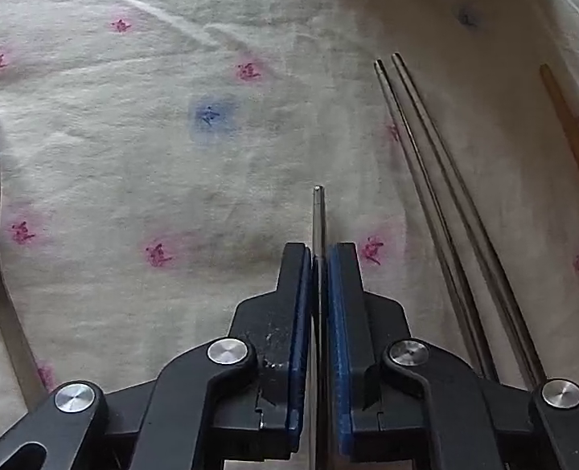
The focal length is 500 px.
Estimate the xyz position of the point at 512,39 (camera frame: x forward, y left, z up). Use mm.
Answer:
(173, -90, 75)

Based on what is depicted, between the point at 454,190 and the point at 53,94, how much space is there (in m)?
0.129

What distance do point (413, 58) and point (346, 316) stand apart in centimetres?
10.9

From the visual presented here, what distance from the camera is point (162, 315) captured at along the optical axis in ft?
0.412

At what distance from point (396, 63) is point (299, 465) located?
0.426 ft

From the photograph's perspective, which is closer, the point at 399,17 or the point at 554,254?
the point at 554,254

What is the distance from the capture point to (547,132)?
0.526ft

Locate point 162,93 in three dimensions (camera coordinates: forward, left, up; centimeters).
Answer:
(14.4, 4.0, 4.2)

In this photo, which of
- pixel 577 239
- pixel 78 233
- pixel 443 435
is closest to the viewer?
pixel 443 435

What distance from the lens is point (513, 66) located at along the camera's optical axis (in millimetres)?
168

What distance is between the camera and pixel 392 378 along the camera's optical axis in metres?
0.078

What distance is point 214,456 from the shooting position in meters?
0.069

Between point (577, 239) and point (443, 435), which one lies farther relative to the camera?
point (577, 239)

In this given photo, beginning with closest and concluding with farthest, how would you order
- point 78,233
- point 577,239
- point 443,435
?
point 443,435, point 78,233, point 577,239

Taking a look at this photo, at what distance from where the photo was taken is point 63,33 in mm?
146

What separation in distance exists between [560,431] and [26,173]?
14.2 centimetres

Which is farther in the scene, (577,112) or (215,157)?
(577,112)

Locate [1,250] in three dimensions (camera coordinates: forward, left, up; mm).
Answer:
(123, 80, -8)

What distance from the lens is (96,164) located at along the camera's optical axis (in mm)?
135

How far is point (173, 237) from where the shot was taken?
0.132 meters

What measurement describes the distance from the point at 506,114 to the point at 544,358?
0.280 feet

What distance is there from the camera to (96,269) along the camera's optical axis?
12.6 cm
